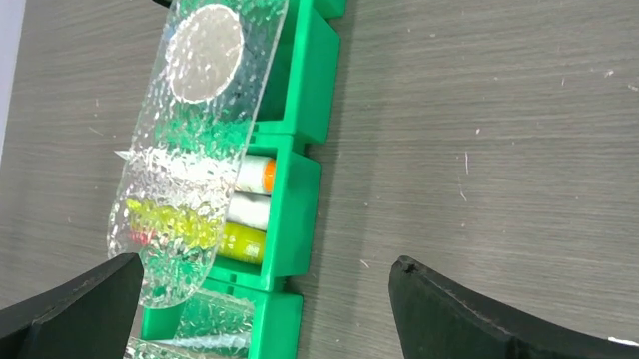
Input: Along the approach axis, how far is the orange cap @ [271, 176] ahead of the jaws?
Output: The remaining forward travel before the fingers are even with the orange cap @ [271, 176] is 0.162 meters.
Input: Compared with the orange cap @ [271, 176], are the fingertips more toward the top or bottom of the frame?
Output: The fingertips are closer to the bottom edge than the orange cap @ [271, 176].
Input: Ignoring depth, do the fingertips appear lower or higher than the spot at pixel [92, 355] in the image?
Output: In the image, the fingertips appear higher than the spot at pixel [92, 355].
